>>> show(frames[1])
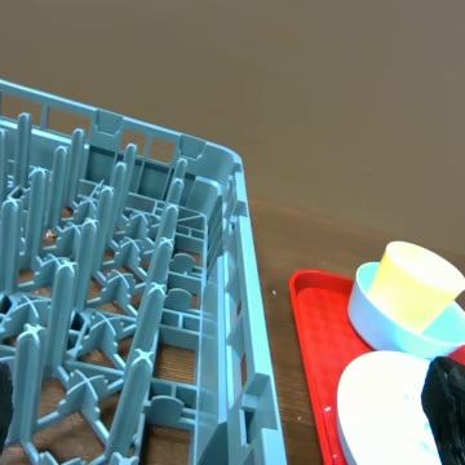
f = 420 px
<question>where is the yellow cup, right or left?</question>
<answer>right</answer>
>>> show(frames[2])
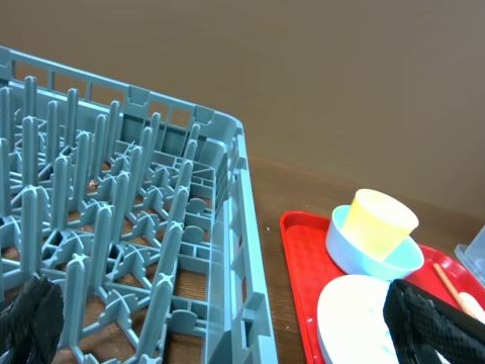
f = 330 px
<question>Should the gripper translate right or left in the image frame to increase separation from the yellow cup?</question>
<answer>left</answer>
